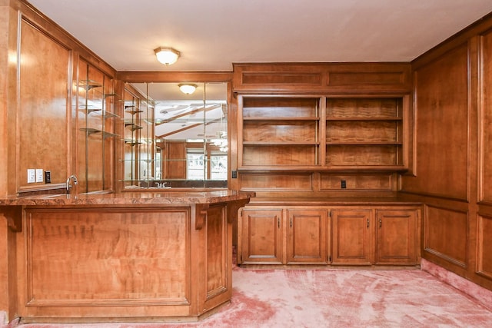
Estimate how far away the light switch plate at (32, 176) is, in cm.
235.9
